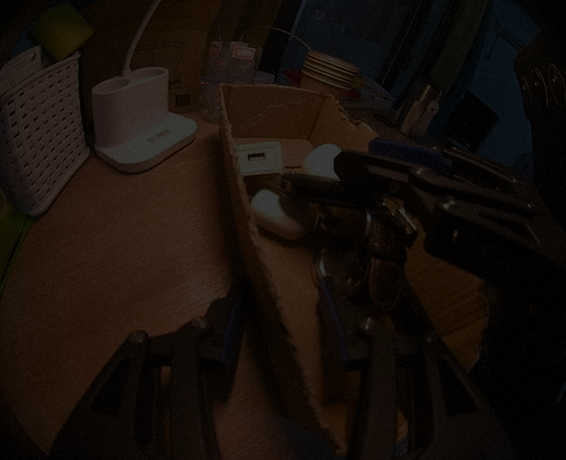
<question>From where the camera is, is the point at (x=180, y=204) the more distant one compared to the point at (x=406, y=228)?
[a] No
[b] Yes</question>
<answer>[b]</answer>
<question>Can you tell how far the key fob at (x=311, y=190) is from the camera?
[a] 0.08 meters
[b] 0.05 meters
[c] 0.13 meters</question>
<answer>[c]</answer>
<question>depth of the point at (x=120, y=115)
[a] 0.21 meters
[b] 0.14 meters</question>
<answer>[b]</answer>
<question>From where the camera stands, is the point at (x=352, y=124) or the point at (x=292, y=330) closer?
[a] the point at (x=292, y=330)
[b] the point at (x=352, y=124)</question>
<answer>[a]</answer>
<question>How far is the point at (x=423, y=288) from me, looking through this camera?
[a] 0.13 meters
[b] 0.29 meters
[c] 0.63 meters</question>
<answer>[a]</answer>
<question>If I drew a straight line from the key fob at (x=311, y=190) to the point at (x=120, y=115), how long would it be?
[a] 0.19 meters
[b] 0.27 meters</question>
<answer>[a]</answer>
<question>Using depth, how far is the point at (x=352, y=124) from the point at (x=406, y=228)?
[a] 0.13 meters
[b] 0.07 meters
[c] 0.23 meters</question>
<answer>[a]</answer>
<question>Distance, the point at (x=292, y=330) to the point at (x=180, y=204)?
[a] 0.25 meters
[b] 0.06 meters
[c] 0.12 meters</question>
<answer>[c]</answer>
